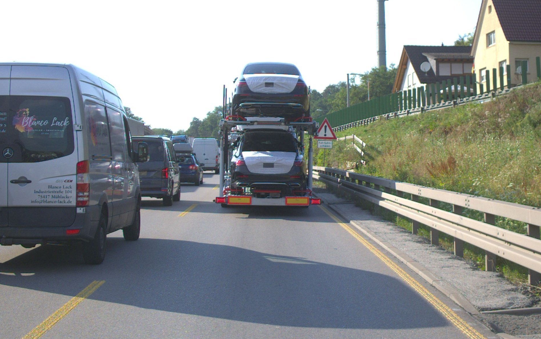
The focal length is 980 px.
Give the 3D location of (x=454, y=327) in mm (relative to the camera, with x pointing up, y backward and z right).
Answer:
(-1398, -8788, 1641)

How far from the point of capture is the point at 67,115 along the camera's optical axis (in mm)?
11611

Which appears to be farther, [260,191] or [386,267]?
[260,191]

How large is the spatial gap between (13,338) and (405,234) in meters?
10.8

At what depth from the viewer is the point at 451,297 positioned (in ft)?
34.4

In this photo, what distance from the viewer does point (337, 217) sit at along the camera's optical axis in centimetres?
2331

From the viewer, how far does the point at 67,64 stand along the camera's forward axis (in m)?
11.9

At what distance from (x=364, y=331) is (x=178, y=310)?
2063mm

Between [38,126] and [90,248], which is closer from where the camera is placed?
[38,126]

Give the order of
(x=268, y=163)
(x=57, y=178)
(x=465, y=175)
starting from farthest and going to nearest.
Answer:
(x=465, y=175) > (x=268, y=163) > (x=57, y=178)

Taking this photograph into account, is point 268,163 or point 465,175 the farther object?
point 465,175

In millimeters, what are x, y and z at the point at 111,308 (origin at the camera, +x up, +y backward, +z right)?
(-1351, -9674, -1564)

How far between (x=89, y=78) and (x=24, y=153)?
1.54 meters

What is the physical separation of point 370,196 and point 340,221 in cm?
292

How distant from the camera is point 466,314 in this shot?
944cm

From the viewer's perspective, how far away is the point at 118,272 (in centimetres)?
1247

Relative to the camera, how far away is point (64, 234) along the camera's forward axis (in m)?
11.6

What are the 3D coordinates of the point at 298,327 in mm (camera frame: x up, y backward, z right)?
(-1400, -8787, 248)

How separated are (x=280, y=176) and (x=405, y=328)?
52.7ft

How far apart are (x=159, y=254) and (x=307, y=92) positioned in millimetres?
9101

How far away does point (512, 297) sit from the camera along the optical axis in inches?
400

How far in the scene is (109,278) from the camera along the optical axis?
471 inches

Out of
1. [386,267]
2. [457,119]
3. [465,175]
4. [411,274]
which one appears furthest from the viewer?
[457,119]
